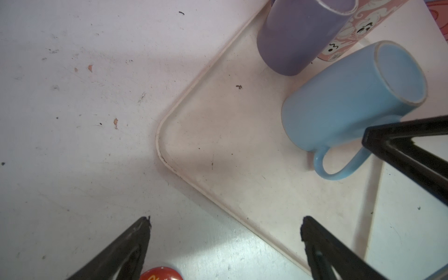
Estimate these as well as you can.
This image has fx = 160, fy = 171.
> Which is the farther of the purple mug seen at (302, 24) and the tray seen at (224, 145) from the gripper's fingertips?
the purple mug
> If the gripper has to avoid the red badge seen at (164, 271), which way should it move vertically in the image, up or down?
up
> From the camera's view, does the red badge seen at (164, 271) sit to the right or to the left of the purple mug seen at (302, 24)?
left
